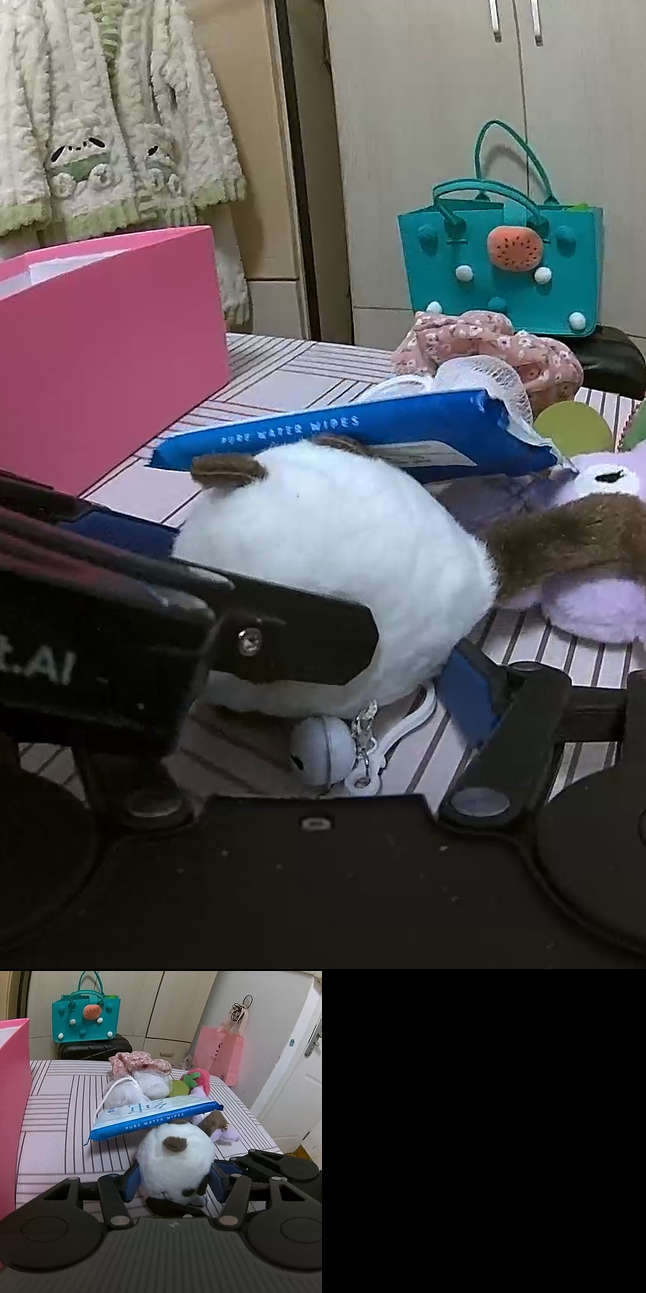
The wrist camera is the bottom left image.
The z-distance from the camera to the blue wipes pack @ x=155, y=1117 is 15.5 centimetres.
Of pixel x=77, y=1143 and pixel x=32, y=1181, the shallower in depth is pixel x=32, y=1181.
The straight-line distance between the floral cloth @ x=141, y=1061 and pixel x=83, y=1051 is 61.7 centimetres.
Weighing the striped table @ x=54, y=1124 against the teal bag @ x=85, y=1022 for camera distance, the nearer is the striped table.
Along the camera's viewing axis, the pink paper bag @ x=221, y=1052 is 84.4 centimetres out.
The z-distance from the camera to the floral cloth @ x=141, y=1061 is 23.8 centimetres.
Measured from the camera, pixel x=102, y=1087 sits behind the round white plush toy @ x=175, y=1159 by 15.4 centimetres.
